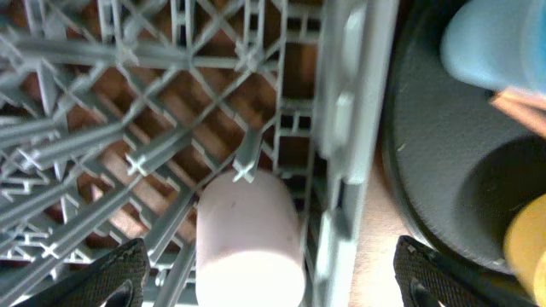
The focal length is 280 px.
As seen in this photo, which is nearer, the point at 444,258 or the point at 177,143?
the point at 444,258

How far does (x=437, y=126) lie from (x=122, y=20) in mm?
249

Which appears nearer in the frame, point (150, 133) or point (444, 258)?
point (444, 258)

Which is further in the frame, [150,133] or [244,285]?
[150,133]

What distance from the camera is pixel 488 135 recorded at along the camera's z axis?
22.1cm

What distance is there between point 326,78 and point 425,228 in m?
0.164

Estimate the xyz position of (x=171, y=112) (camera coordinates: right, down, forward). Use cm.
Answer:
(-7.8, -3.2, 21.3)

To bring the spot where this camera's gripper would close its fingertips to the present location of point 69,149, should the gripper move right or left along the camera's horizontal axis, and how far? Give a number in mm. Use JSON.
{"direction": "left", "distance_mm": 121}

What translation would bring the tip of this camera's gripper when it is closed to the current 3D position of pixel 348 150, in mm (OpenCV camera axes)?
(36, -36, 34)

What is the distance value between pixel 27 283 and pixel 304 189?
0.686ft

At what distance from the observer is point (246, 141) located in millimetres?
173

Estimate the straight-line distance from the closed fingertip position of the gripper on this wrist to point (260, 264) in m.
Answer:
0.050

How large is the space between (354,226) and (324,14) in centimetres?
13.7

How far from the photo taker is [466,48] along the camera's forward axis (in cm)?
17.6

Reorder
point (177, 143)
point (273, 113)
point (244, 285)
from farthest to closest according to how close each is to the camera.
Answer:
point (273, 113)
point (177, 143)
point (244, 285)

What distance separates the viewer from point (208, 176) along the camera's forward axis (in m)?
0.226

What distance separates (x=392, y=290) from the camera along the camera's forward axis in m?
0.269

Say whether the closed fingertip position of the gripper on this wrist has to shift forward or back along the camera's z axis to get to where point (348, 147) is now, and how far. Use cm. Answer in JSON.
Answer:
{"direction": "forward", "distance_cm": 3.4}

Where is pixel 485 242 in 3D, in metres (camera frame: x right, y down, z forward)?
(0.193, 0.080, 0.249)

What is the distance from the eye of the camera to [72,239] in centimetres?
16.2

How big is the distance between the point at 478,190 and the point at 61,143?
0.310 m

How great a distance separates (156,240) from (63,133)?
12.6cm

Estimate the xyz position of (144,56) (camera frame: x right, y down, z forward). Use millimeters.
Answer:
(-91, -69, 195)

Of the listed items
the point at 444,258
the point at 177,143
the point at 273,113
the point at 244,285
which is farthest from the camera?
the point at 273,113

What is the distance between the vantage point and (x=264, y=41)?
195 mm

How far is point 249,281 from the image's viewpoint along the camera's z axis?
142 millimetres

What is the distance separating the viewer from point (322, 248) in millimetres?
172
